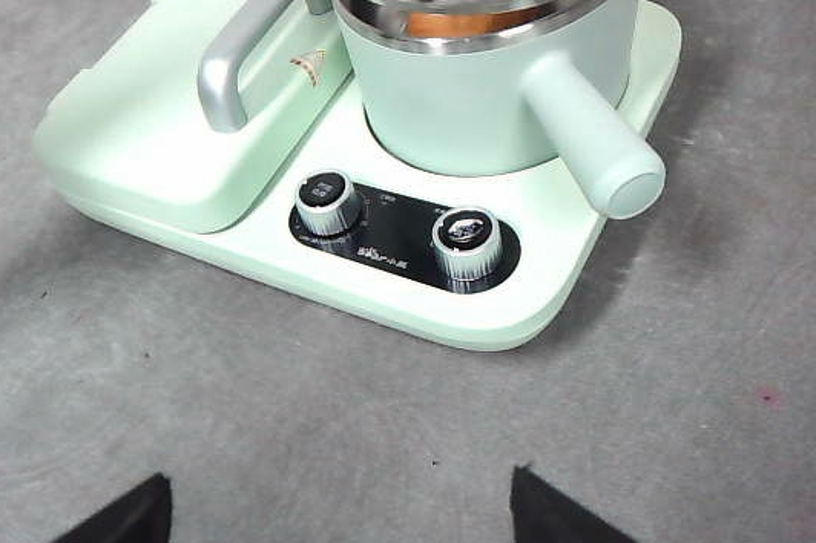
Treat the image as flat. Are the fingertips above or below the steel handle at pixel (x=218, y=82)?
below
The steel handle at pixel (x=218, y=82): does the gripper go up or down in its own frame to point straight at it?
up
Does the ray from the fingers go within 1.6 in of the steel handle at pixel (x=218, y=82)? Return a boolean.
false
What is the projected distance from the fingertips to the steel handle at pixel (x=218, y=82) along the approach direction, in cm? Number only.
29.6
